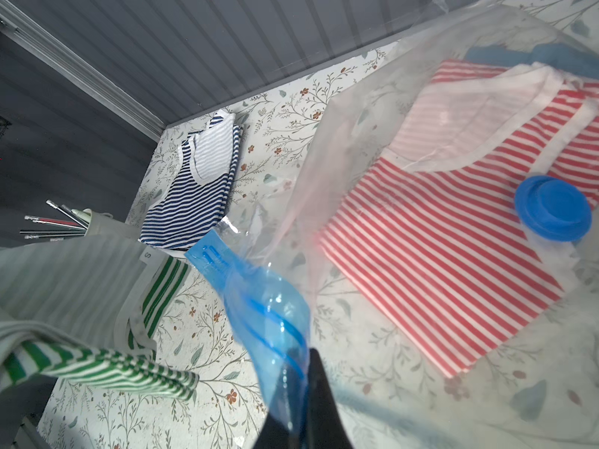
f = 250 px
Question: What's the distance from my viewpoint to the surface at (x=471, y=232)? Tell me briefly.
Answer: Somewhere near 0.225 metres.

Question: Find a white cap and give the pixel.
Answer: I don't see a white cap.

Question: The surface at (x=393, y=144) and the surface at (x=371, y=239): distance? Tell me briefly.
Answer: About 0.110 metres, straight-line.

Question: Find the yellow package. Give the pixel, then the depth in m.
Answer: No yellow package in view, so I can't say.

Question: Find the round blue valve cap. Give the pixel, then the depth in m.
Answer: (x=553, y=208), 0.190 metres

